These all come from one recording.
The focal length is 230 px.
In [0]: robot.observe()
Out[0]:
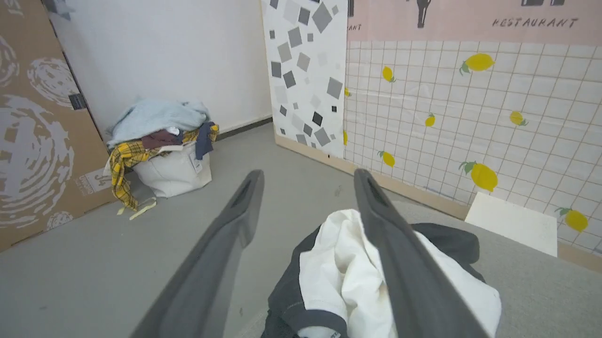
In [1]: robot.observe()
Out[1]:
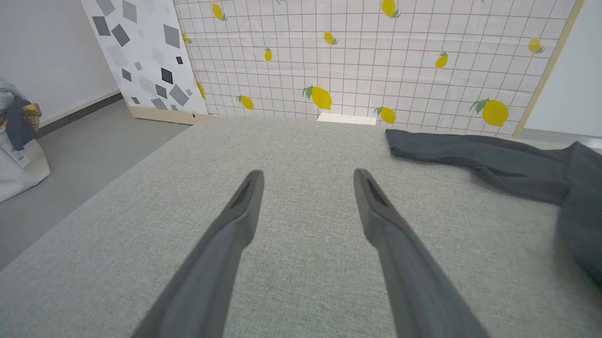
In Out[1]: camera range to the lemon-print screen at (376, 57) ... 30.4 in.
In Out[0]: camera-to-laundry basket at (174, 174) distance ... 42.5 in.
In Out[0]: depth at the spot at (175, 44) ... 52.2 in.
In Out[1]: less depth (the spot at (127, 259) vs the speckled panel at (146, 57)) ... The spot at (127, 259).
